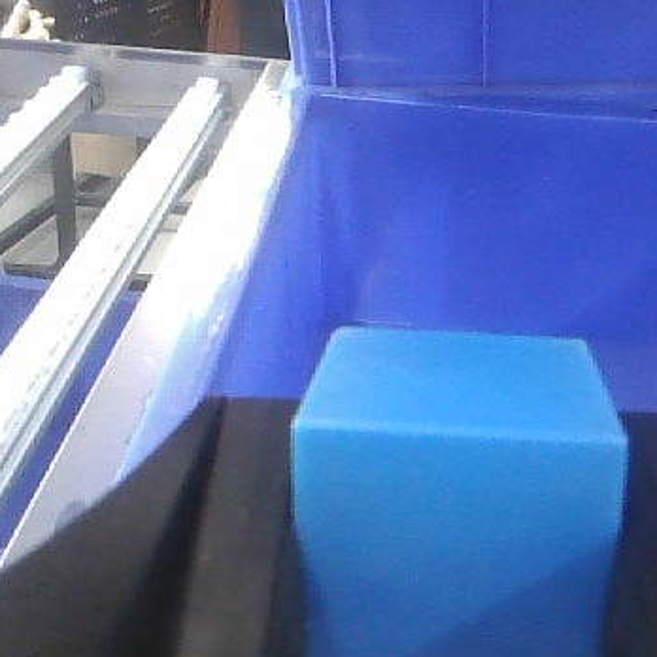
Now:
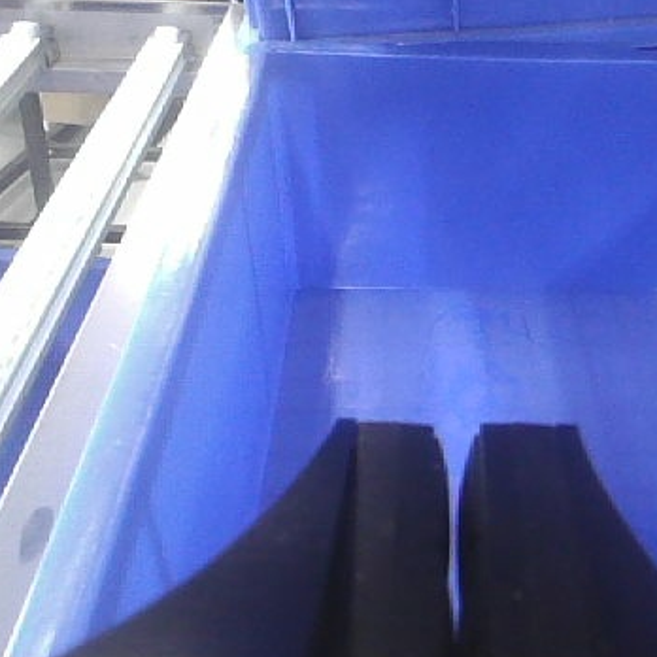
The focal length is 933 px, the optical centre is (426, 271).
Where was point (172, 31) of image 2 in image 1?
[212, 82]
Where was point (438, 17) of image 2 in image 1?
[468, 73]
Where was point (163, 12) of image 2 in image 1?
[205, 64]
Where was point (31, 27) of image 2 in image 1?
[79, 71]
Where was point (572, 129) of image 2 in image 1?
[589, 181]
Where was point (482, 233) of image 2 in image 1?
[499, 275]
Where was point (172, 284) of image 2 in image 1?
[222, 286]
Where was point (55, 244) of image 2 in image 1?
[94, 269]
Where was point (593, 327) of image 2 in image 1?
[602, 370]
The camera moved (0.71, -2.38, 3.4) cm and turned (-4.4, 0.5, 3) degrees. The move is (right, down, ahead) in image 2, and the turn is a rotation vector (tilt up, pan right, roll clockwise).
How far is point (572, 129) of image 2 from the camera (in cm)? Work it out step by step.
Same point in image 1: (589, 181)
Lens distortion: small
Without the rotation = (589, 181) rotated by (4.4, -0.5, -3) degrees = (575, 100)
Parallax in y = 100 − 129 = -29 px
Pixels from centre = 100 − 271 = -171 px
Depth = (focal length × move down − pixels from centre × move ahead) ÷ parallax = (933 × (-2.38) − (-171) × 3.4) ÷ (-29) = (-2220.54 − (-581.4)) ÷ (-29) = -1639.14 ÷ (-29) = 56.5 cm
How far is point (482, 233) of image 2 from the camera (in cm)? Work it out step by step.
Same point in image 1: (499, 275)
Lens distortion: small
Without the rotation = (499, 275) rotated by (4.4, -0.5, -3) degrees = (489, 200)
Parallax in y = 200 − 233 = -33 px
Pixels from centre = 200 − 271 = -71 px
Depth = (focal length × move down − pixels from centre × move ahead) ÷ parallax = (933 × (-2.38) − (-71) × 3.4) ÷ (-33) = (-2220.54 − (-241.4)) ÷ (-33) = -1979.14 ÷ (-33) = 60.0 cm
